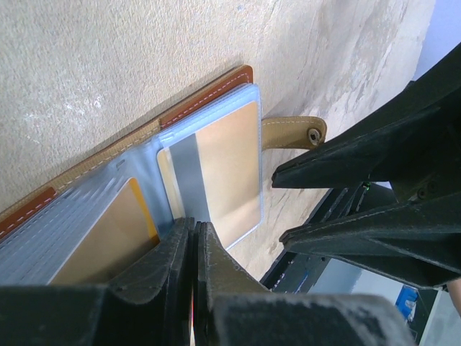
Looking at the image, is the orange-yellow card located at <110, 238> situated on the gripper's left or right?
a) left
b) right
a
